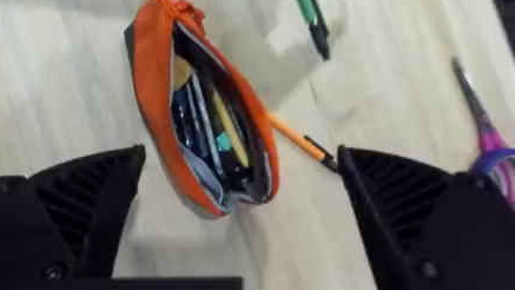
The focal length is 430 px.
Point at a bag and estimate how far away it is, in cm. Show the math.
Location: (199, 104)
Edge pixels: (148, 127), (245, 81)
Size in pixels = sqrt((245 - 148)^2 + (127 - 81)^2) = 107 px
Actual size: about 10.2 cm
Depth = focal length * actual size / size in pixels = 430 * 10.2 / 107 = 41.0 cm
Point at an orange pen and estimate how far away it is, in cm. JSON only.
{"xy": [304, 142], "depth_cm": 49.0}
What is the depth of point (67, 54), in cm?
44.2
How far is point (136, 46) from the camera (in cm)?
43.1
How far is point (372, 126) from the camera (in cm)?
52.7
